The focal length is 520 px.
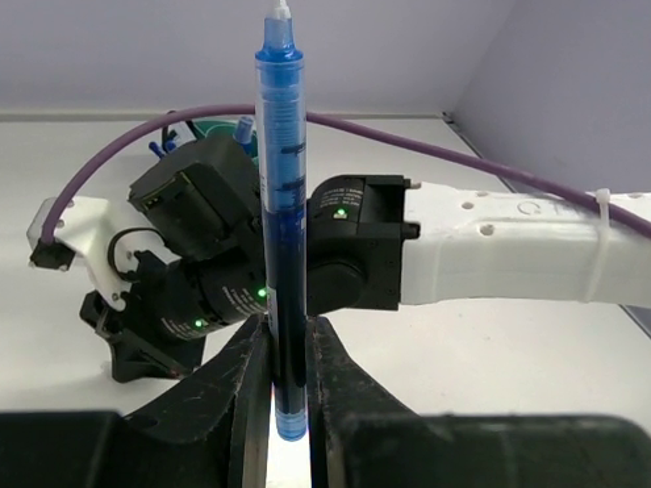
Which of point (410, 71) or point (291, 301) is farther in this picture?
point (410, 71)

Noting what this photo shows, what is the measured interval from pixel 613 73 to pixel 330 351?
2.901ft

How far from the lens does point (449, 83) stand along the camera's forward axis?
102.5 centimetres

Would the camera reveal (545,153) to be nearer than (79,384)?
No

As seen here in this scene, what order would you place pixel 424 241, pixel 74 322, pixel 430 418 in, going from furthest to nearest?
pixel 74 322, pixel 424 241, pixel 430 418

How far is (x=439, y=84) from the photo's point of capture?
1.02 meters

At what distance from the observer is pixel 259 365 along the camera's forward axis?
0.11 metres

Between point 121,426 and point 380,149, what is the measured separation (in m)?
0.85

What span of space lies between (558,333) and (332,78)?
1.750 feet

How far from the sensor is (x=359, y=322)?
584 mm

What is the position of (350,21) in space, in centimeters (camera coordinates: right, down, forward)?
(3.8, -34.3, 81.1)

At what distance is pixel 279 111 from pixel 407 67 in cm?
91.0

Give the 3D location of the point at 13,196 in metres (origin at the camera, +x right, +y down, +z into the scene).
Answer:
(-0.334, -0.051, 0.540)

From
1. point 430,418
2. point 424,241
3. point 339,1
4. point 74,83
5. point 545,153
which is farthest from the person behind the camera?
point 545,153

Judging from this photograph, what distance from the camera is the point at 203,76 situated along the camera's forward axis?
76.1 centimetres

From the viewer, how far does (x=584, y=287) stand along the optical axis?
296mm

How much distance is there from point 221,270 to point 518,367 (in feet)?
1.46

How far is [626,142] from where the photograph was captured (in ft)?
2.67

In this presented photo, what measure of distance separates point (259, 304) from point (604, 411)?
1.654 feet

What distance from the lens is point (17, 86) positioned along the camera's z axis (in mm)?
645

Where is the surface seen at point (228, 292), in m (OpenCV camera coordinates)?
(-0.062, 0.031, 0.324)

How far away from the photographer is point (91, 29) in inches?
25.13

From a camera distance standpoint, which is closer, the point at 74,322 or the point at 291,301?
the point at 291,301
